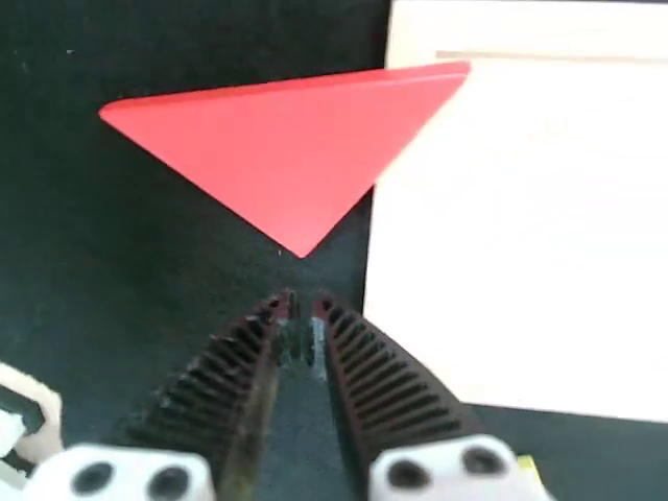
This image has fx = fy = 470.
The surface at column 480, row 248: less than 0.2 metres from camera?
yes
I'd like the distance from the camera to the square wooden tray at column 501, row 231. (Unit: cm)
I'd say 15 centimetres.
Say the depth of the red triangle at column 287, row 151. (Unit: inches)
Roughly 5 inches.
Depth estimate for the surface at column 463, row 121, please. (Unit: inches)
5 inches.
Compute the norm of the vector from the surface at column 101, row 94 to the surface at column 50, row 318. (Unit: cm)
approx 9 centimetres
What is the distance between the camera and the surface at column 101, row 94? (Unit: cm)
Approximately 13 centimetres.
